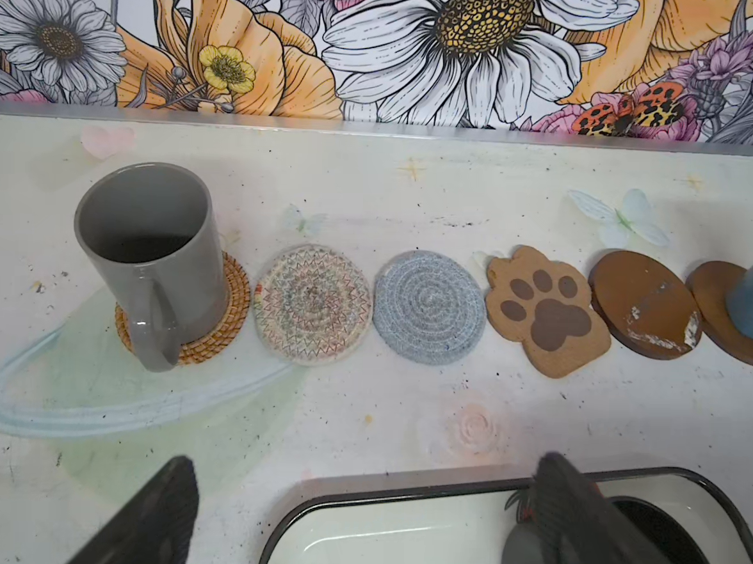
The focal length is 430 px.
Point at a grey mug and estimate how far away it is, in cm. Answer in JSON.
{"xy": [146, 227], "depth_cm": 32.5}
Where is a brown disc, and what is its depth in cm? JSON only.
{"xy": [641, 297], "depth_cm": 43.2}
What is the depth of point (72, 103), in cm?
51.3
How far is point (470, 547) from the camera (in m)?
0.30
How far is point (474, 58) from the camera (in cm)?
50.8
